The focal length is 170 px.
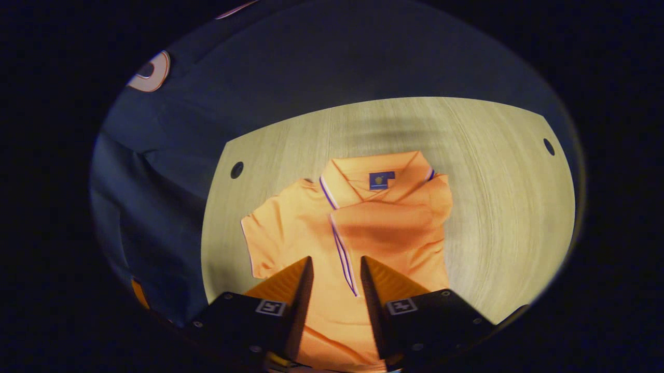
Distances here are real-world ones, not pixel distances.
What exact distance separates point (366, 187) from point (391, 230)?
0.089 metres

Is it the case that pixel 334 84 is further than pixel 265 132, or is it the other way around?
pixel 265 132

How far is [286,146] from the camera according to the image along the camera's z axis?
35.6 cm

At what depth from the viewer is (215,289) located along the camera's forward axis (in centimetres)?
30.3

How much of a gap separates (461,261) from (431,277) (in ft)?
0.180

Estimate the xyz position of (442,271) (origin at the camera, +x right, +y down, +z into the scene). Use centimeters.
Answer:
(15.6, 13.0, 17.0)

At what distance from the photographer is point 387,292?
0.273 ft

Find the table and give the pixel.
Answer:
(498,207)

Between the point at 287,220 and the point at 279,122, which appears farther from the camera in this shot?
the point at 279,122

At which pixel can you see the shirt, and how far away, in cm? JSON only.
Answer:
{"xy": [311, 233], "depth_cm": 25.9}

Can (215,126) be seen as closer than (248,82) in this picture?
No

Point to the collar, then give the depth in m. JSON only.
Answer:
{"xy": [381, 171], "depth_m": 0.261}

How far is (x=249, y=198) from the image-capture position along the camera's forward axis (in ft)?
1.121

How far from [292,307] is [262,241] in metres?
0.244

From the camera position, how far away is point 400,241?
197 millimetres

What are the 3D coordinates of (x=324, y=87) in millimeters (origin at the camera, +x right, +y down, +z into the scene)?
(-17, -237, 275)

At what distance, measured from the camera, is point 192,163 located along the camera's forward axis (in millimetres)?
476

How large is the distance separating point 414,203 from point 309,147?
0.234 meters

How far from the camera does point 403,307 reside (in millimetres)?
60

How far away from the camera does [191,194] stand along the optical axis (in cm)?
49.3
